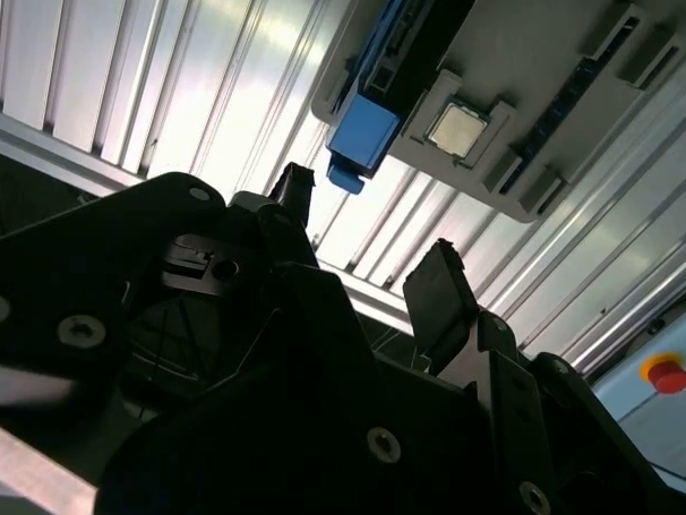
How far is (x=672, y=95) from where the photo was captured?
32.8 cm

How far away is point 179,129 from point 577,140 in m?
0.312

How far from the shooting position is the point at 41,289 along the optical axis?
0.213 ft

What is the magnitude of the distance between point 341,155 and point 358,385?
146mm

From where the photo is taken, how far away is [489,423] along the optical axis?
8.1 centimetres

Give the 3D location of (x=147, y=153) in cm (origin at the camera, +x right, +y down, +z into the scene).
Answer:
(-16.4, -8.8, 37.4)

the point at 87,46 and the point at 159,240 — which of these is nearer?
the point at 159,240

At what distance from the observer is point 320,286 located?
3.51 inches

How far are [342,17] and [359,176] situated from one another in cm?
16.9

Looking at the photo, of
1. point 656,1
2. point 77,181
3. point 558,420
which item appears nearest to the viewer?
point 558,420

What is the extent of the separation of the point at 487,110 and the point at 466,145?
0.029 metres

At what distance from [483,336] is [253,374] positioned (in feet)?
0.200

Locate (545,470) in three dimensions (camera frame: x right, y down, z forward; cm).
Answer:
(3.3, 3.5, 7.4)

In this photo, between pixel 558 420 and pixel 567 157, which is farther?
pixel 567 157

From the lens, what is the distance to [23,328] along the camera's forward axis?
5.9 centimetres

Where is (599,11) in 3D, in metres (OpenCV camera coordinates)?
(0.170, -0.163, 0.295)

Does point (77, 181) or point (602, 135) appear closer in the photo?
point (602, 135)

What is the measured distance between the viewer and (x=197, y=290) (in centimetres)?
9.7

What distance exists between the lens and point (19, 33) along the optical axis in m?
0.325

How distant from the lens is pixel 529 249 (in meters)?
0.403

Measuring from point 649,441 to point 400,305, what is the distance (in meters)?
0.311

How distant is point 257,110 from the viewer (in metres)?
0.348

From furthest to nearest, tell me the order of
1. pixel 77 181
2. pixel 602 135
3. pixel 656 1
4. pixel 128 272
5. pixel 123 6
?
1. pixel 77 181
2. pixel 602 135
3. pixel 123 6
4. pixel 656 1
5. pixel 128 272
